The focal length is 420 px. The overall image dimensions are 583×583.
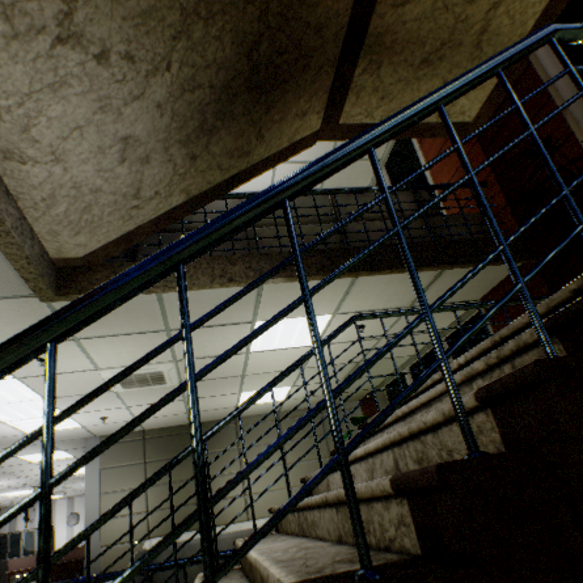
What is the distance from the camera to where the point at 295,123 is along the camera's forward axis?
14.9ft

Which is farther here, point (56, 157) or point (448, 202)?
point (448, 202)

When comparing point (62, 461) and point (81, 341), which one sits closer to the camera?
point (81, 341)

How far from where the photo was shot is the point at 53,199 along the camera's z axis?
3.03m

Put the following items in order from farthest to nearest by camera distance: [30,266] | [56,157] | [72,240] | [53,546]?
[53,546], [72,240], [30,266], [56,157]

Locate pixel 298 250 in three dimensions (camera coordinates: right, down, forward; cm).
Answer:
(1, -10, 108)

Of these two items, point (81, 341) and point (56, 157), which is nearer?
point (56, 157)

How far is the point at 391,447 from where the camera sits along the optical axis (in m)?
1.67

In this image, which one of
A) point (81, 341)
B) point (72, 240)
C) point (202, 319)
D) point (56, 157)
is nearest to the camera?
point (202, 319)

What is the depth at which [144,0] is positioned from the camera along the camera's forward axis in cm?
258

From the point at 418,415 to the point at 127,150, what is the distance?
2.75m

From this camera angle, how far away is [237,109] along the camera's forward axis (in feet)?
12.4

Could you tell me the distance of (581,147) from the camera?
14.0 ft

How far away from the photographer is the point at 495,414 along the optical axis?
3.53 feet

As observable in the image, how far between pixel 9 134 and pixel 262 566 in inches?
108

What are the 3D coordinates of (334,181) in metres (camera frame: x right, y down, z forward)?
(0.81, -2.06, 8.42)

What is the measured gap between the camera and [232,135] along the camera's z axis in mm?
3957

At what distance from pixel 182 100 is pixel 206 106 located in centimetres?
26

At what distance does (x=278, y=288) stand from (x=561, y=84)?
3.39 m

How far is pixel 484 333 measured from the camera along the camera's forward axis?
5877 millimetres

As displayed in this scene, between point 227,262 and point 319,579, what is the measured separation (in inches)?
133

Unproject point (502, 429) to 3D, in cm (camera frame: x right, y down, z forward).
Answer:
(53, 35, 106)

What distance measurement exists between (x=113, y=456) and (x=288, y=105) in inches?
301
